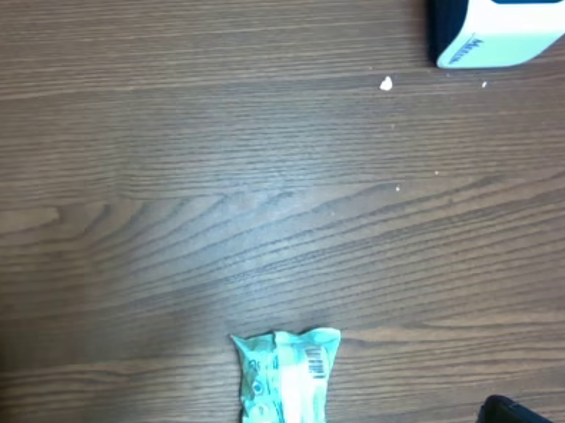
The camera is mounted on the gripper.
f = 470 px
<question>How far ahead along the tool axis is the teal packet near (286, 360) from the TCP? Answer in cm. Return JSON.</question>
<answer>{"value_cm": 21.2}</answer>
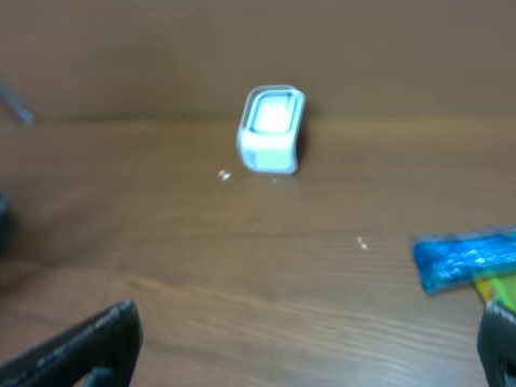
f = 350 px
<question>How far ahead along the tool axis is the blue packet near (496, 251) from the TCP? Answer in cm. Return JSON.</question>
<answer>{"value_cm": 24.8}</answer>
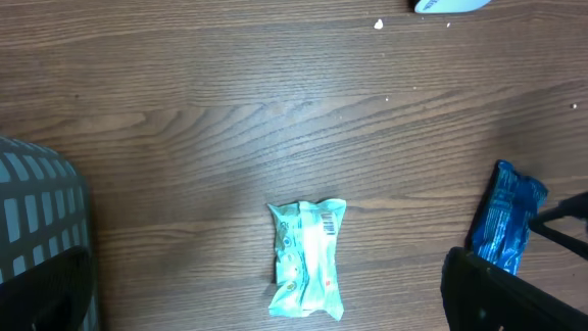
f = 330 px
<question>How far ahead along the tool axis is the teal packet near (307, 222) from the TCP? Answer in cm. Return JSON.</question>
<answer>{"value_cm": 21.2}</answer>
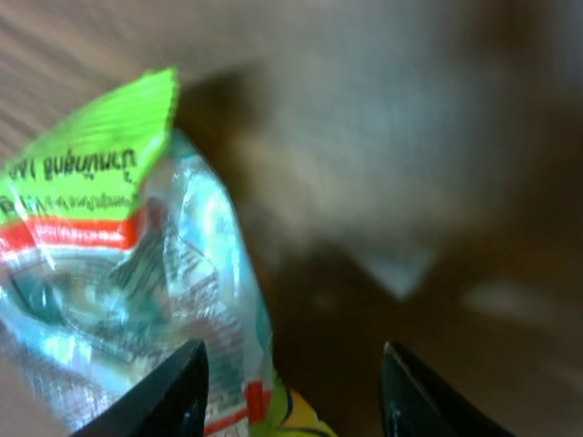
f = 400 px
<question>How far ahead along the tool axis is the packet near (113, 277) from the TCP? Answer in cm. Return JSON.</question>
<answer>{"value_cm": 0.9}</answer>
